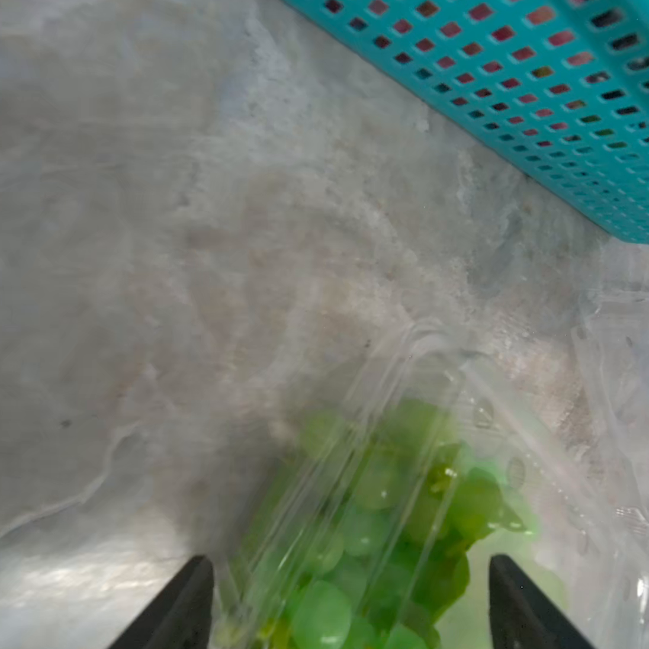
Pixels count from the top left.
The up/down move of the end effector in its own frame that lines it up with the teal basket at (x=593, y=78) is 0.103 m up.
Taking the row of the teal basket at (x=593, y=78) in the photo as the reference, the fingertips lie below it.
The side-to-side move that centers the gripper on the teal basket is 0.080 m to the right.
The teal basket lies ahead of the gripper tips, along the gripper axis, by 0.093 m.
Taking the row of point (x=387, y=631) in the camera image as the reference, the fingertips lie above it.
